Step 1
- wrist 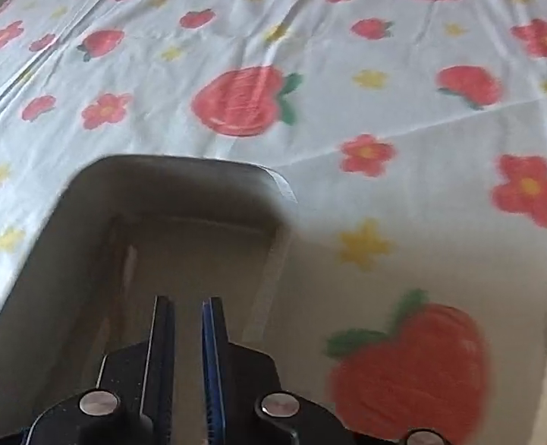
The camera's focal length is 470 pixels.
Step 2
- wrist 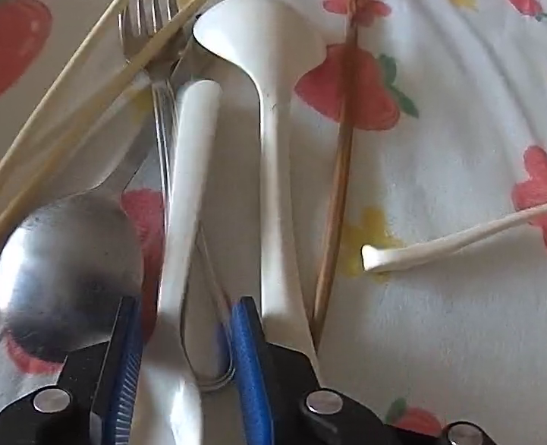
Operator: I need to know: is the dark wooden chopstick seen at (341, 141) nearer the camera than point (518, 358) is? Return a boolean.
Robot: false
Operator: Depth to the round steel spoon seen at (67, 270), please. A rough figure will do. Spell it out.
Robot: one hundred nineteen millimetres
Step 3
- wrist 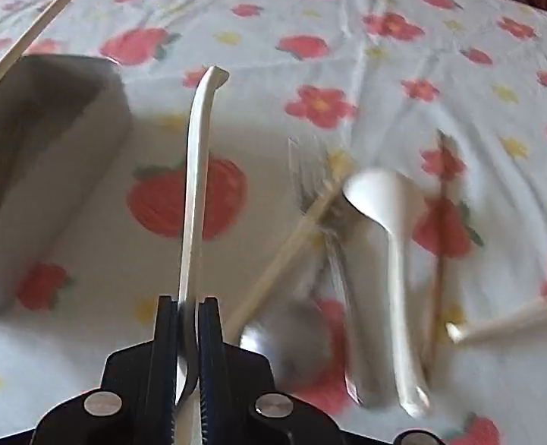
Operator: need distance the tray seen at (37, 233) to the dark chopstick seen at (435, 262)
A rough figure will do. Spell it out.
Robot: two hundred forty-two millimetres
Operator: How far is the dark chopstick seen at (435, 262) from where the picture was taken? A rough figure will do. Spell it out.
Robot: two hundred seventy-three millimetres
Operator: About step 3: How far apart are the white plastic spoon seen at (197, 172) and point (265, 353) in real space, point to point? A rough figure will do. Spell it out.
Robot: one hundred twenty-two millimetres
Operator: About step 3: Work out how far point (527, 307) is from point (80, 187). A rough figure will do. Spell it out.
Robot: two hundred ninety-seven millimetres
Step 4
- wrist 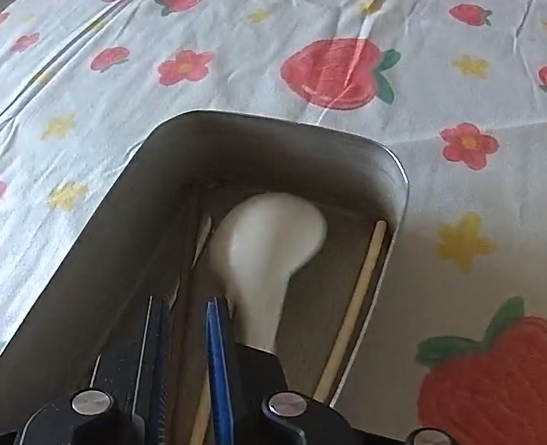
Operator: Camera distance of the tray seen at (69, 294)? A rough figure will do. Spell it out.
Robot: one hundred seventy-nine millimetres
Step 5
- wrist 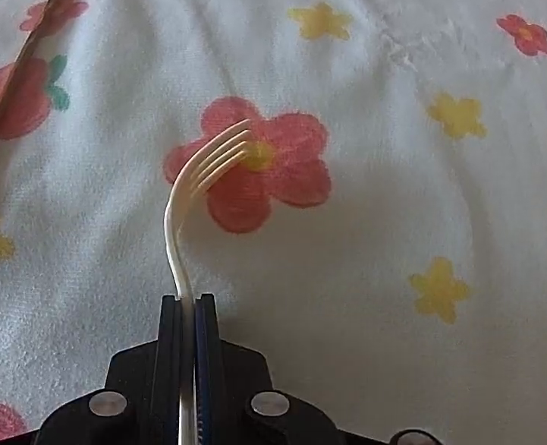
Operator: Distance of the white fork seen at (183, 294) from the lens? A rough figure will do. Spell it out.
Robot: one hundred twenty-two millimetres
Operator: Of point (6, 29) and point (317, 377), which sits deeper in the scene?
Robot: point (6, 29)
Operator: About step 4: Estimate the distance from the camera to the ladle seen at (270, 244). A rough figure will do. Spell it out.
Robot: two hundred twelve millimetres
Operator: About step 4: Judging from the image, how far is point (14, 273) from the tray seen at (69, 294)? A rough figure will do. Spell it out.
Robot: eighty-nine millimetres
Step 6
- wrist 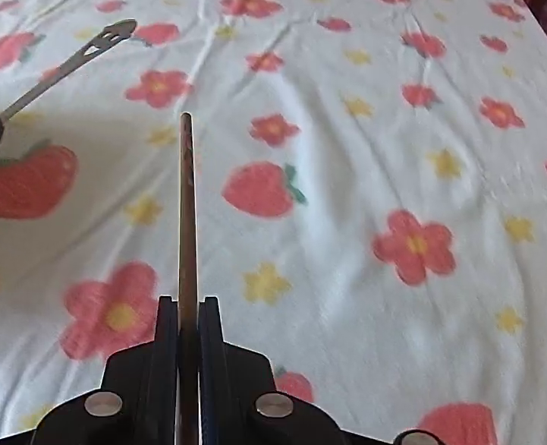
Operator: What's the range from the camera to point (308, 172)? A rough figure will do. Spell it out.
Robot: three hundred sixteen millimetres
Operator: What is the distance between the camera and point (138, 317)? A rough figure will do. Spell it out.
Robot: two hundred forty-two millimetres
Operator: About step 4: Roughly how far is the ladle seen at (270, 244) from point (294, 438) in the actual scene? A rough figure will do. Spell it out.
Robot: one hundred thirty-nine millimetres
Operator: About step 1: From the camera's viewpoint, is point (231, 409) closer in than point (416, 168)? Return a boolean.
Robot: true
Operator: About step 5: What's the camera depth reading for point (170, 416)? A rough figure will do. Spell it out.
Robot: seventy-eight millimetres
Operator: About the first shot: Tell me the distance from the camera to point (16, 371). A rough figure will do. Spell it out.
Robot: one hundred ninety-eight millimetres
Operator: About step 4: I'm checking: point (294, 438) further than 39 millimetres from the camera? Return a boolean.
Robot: true
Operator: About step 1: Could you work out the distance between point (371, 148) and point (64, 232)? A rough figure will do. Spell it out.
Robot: one hundred eighty-eight millimetres
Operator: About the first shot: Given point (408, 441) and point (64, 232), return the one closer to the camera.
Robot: point (408, 441)
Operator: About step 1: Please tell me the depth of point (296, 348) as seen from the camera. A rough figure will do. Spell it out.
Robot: two hundred twenty millimetres
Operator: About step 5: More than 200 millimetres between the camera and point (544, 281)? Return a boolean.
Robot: false
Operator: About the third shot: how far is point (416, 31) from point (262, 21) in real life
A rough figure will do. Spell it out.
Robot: one hundred sixty-eight millimetres
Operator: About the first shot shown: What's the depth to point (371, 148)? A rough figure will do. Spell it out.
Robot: two hundred eighty-eight millimetres
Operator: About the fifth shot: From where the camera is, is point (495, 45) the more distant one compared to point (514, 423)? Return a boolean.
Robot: true
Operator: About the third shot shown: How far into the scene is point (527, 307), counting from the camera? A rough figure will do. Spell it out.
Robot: two hundred fifty millimetres
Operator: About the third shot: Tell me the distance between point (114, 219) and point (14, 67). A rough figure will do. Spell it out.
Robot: one hundred seventy-three millimetres
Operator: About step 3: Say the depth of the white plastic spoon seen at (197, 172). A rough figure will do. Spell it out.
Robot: one hundred thirty-five millimetres
